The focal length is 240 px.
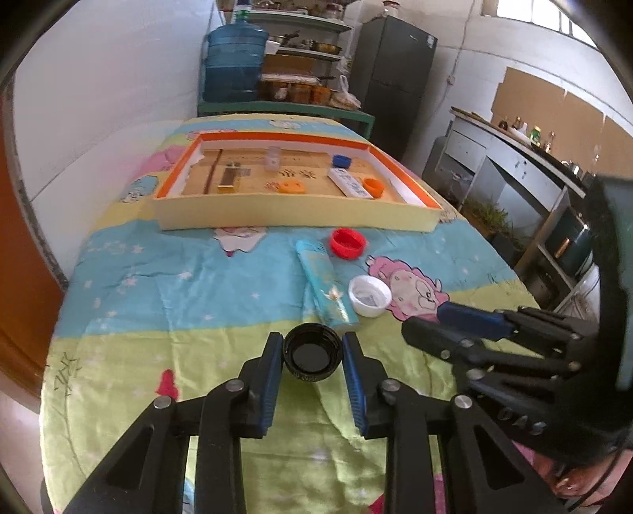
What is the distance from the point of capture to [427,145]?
189.8 centimetres

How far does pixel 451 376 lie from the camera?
0.453ft

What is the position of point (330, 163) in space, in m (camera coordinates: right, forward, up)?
(0.026, 0.352, 0.176)

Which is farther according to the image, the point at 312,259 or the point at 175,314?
the point at 312,259

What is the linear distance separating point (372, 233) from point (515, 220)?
148.2cm

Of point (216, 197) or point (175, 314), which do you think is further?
point (216, 197)

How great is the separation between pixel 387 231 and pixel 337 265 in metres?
0.084

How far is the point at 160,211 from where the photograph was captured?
173mm

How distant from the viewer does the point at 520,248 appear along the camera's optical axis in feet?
3.022

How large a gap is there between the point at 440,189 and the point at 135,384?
1.776m

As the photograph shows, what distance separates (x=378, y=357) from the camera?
0.143 meters

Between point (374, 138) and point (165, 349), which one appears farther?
point (374, 138)

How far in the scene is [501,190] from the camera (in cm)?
116.8

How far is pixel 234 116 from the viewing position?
0.596 m

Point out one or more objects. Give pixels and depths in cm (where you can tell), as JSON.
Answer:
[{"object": "white cap", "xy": [370, 295], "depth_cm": 16.9}, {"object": "light-blue box", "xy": [326, 289], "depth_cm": 16.2}, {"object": "blue water jug", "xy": [234, 63]}, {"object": "red cap", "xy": [348, 242]}, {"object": "black bottle cap", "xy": [313, 356], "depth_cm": 12.1}, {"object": "dark fridge", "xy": [392, 75], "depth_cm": 144.4}]

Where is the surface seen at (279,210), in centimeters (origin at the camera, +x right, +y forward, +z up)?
(-2.9, 20.4, 5.6)

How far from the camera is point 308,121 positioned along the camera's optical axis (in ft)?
2.016

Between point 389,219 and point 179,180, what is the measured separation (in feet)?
0.773
